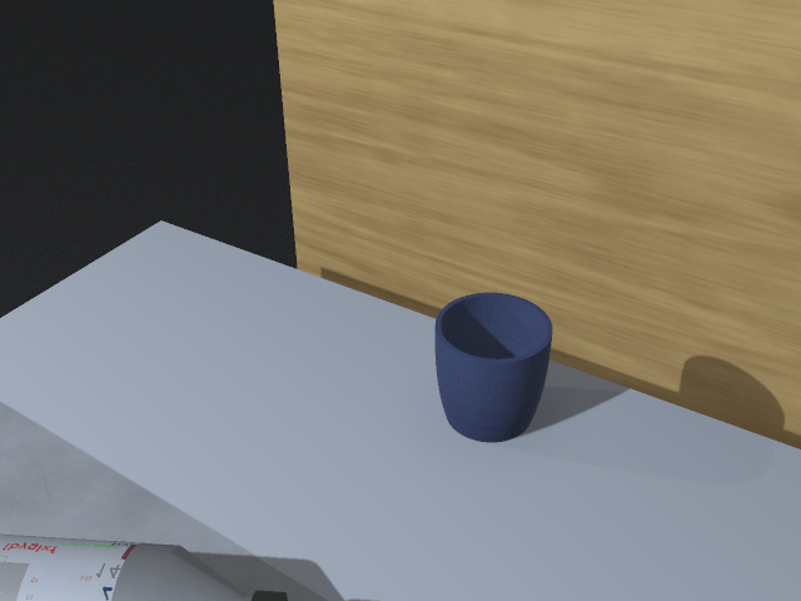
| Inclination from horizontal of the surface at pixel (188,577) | 31° |
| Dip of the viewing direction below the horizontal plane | 35° |
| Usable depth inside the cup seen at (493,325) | 6.7 centimetres |
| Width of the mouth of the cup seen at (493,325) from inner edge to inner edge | 6.4 centimetres |
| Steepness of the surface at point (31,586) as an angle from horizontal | 19° |
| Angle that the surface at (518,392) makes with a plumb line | 3° |
